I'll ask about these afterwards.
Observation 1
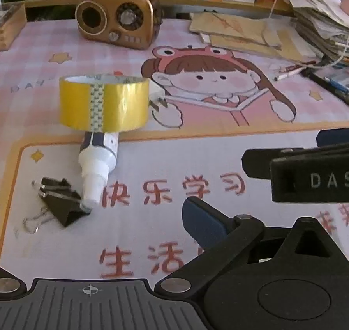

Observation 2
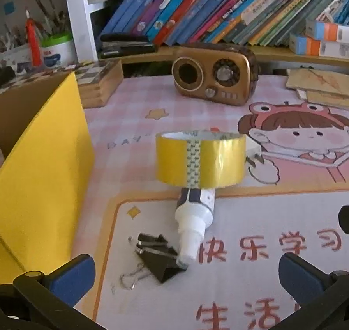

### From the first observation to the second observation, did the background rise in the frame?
No

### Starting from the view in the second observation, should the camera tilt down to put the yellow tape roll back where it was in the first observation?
Yes

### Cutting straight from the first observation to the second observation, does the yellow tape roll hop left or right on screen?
Right

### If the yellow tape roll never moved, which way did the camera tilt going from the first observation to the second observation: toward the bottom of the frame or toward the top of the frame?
Toward the top of the frame

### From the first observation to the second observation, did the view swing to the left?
Yes

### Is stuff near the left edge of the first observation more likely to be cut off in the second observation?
No

